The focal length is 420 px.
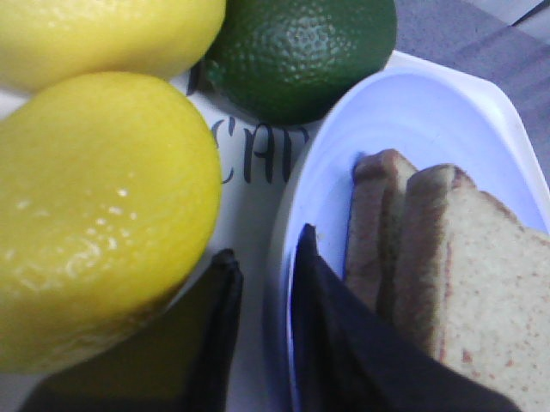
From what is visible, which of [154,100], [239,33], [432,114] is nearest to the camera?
[154,100]

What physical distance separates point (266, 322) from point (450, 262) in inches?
2.50

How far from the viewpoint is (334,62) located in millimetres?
156

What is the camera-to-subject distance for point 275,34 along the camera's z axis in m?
0.149

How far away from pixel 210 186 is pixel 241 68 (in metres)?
0.059

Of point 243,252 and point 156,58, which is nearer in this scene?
point 156,58

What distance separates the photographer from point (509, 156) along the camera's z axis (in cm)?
23.3

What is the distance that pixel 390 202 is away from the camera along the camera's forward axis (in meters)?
0.163

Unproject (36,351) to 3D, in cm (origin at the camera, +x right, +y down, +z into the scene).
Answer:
(-5.1, 3.5, 9.0)

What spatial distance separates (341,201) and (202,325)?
0.112 m

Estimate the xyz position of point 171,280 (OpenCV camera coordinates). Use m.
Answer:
(-0.026, 0.023, 0.105)

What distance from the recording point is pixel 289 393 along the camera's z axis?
0.108m

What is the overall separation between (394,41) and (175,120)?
4.64 inches

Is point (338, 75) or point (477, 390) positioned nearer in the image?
point (477, 390)

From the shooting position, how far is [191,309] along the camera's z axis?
0.282 ft

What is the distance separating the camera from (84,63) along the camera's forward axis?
0.109 metres

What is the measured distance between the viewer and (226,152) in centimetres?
17.9

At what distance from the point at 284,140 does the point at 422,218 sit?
0.079m

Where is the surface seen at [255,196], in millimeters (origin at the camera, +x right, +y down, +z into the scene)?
(-9, 4, 181)

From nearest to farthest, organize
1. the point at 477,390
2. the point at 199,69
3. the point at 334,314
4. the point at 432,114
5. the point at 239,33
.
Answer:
the point at 477,390, the point at 334,314, the point at 239,33, the point at 199,69, the point at 432,114

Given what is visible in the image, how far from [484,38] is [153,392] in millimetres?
475

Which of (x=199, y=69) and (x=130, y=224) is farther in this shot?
(x=199, y=69)

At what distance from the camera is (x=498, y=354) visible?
140 millimetres
